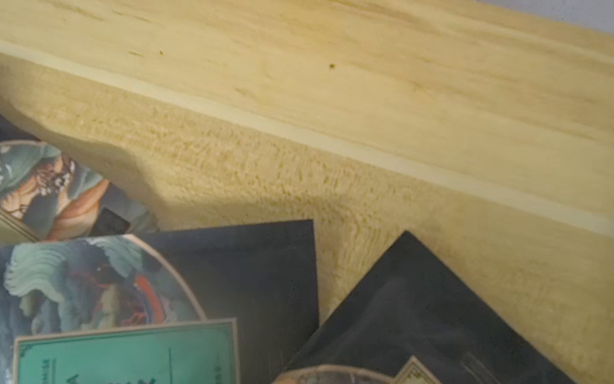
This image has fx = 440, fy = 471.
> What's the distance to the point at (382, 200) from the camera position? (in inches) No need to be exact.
5 inches
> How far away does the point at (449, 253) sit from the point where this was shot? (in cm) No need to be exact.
11 centimetres
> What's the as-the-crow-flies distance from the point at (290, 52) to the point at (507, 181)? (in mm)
72 millimetres
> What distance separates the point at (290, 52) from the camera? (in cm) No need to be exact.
14 centimetres
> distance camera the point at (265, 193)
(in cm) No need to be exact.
12 centimetres
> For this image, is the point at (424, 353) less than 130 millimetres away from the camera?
yes
